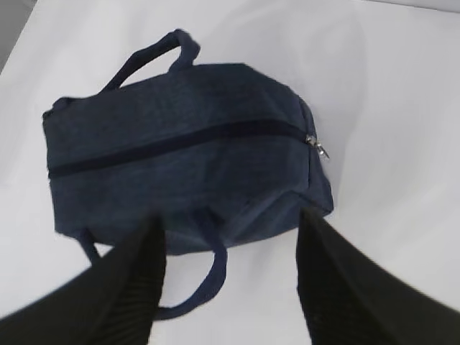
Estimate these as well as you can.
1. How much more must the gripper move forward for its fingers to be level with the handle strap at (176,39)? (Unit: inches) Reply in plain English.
Moving straight along its axis, the tool tip reaches the level of the handle strap at (176,39) after 9 inches.
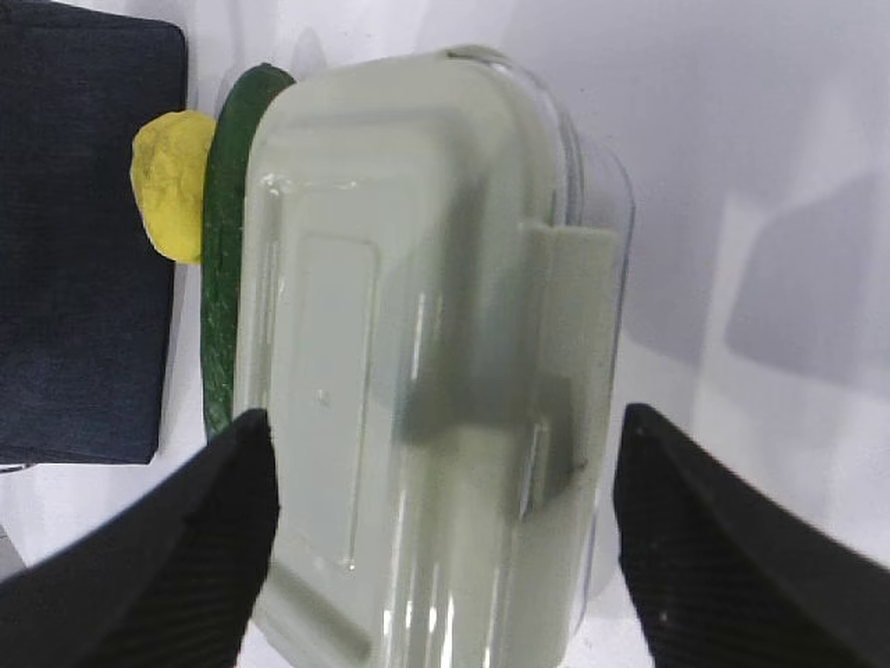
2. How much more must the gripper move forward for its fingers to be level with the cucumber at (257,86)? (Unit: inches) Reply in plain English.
Moving straight along its axis, the tool tip reaches the level of the cucumber after 6 inches.
